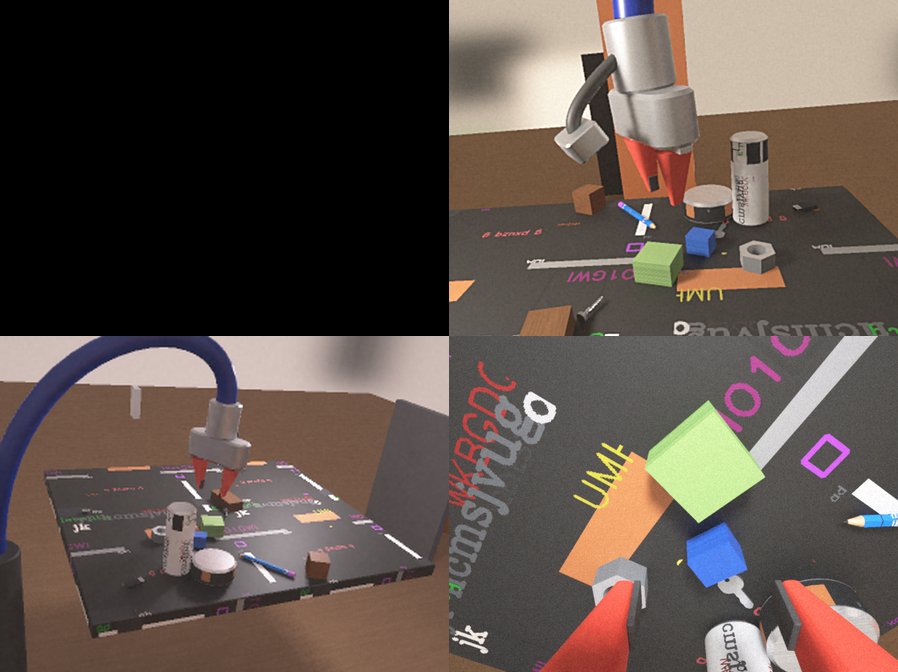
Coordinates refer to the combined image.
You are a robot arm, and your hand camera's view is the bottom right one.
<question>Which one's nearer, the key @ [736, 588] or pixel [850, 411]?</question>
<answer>pixel [850, 411]</answer>
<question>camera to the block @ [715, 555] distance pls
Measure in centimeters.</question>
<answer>19.2 centimeters</answer>
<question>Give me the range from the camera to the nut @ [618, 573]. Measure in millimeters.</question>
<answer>211 millimeters</answer>
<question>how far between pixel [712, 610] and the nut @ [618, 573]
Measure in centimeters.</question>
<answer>9.7 centimeters</answer>
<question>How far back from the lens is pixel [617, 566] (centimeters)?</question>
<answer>21.8 centimeters</answer>
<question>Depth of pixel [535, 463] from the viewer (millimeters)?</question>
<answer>189 millimeters</answer>
